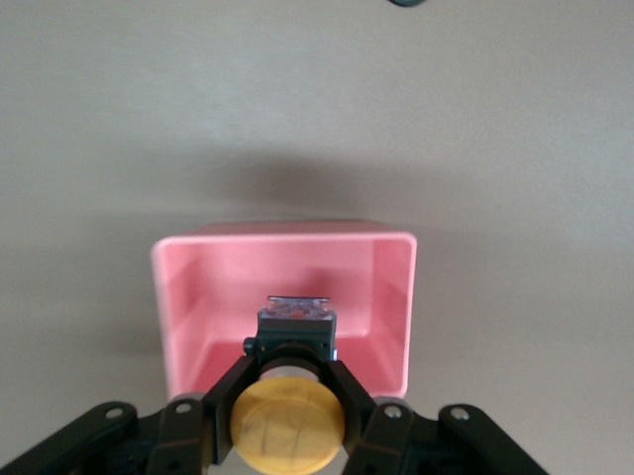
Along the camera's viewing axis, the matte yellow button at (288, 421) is 4.8in out.
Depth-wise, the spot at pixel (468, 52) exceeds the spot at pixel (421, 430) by 6.1in.
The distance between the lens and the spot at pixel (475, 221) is 11.5in.
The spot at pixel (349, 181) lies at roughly 10.8in from the camera.
